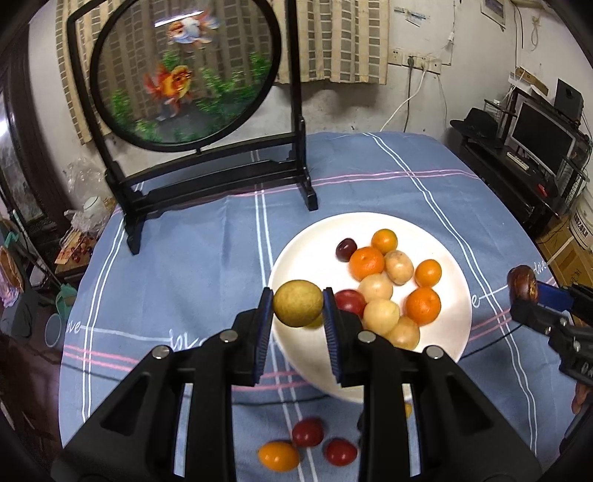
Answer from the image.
nearer the camera? the spot at pixel (216, 116) or the spot at pixel (381, 69)
The spot at pixel (216, 116).
the spot at pixel (128, 102) vs the spot at pixel (272, 178), which is further away
The spot at pixel (272, 178).
Depth to the spot at pixel (419, 173), please.
Approximately 0.420 m.
Is the spot at pixel (269, 172) less than 0.3 m from the camera?
No.
What's the camera's distance to the spot at pixel (413, 198)?
Approximately 0.375 m.
how far is it the spot at pixel (269, 172) to the spot at pixel (413, 198)
Approximately 0.269 m.
Any idea how far the spot at pixel (272, 178) is from the spot at pixel (381, 69)?
Approximately 0.721 m.
